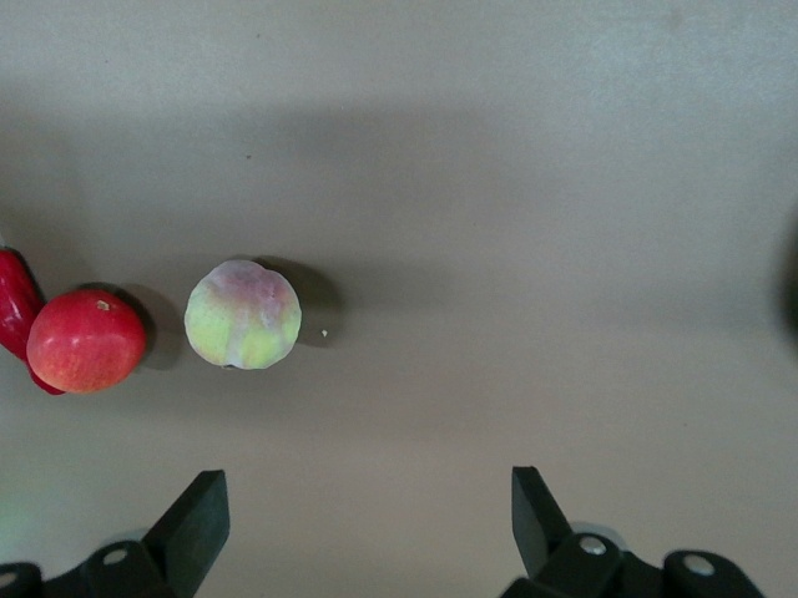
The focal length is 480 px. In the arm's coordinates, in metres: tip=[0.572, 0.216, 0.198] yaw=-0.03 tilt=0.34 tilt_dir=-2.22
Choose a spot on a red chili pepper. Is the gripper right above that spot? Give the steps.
Red chili pepper: at (20, 299)
Going straight down, the gripper lands at: (438, 280)
Offset right in the picture ≈ -0.335 m
Offset up in the picture ≈ -0.024 m
Picture right, in the arm's axes = (cos(yaw), sin(yaw)) = (cos(-0.03), sin(-0.03)) = (1.000, -0.030)
Picture up, in the arm's axes = (-sin(yaw), cos(yaw)) = (0.030, 1.000)
Move = offset right · picture right + offset up · picture up = -0.335 · (1.000, -0.030) + (-0.024) · (0.030, 1.000) = (-0.336, -0.014) m
Goal = tip + move = (0.572, 0.216) + (-0.336, -0.014) = (0.236, 0.202) m
Length of the move = √((-0.336)² + (-0.014)²) = 0.336 m
Lined up (within 0.02 m)? 0.336 ≥ 0.02, so no
